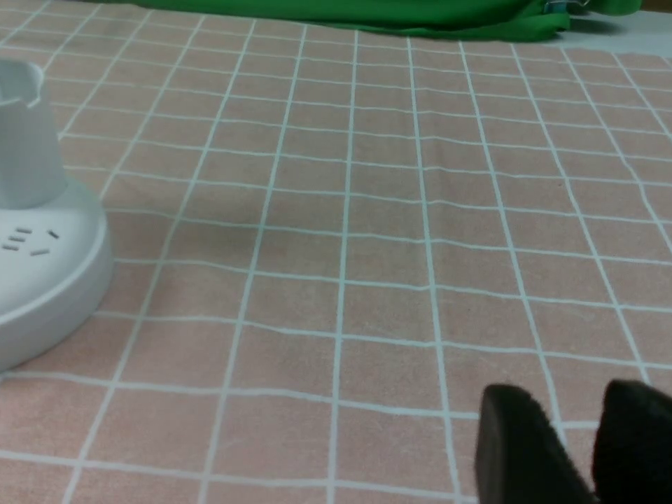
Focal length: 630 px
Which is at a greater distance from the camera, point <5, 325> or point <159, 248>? Point <159, 248>.
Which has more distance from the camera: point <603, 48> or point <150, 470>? Point <603, 48>.
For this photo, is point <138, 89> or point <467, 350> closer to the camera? Point <467, 350>.
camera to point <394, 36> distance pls 23.4 inches.
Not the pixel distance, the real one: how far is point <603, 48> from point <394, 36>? 8.0 inches.
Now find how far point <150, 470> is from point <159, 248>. 5.3 inches.
